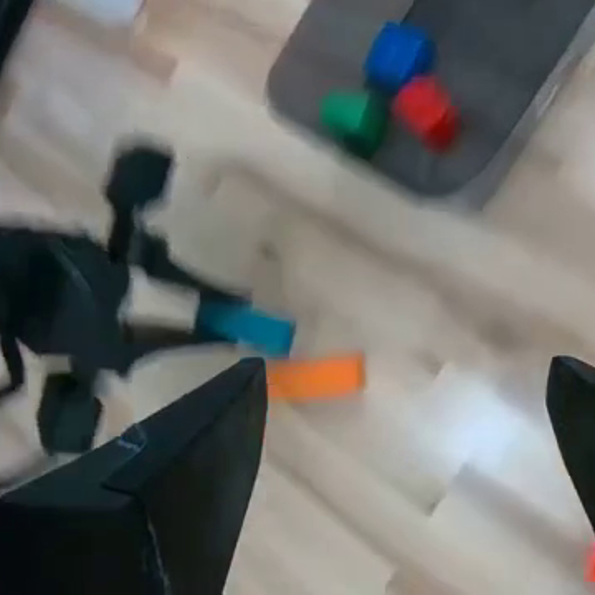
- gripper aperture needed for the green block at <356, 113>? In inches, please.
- 1.8 in.
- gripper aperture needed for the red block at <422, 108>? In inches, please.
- 1.2 in.
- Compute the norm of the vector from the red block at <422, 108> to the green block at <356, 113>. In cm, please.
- 4.3 cm.
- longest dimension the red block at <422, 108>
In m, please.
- 0.046 m.
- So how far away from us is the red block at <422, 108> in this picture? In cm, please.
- 32.6 cm.
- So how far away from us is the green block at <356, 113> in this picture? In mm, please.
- 341 mm.
